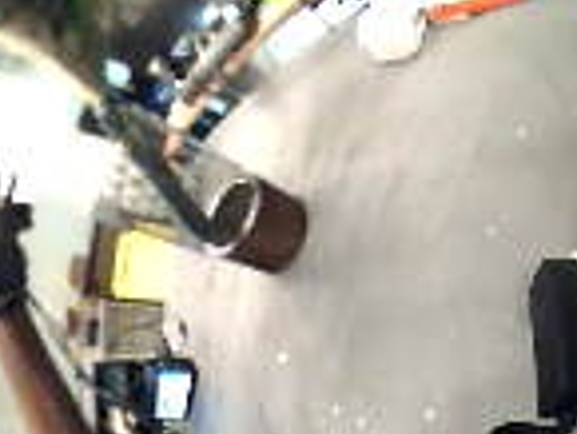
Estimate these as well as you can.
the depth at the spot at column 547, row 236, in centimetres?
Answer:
Around 19.8 centimetres.
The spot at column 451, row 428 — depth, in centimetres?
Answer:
Looks like 19.0 centimetres.
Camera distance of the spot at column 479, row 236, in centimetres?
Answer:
That's 24.7 centimetres.
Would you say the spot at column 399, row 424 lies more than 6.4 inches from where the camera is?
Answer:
Yes.
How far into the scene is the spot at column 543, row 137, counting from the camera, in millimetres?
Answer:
That's 233 millimetres.
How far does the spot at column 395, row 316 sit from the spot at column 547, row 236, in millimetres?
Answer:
Somewhere around 160 millimetres.
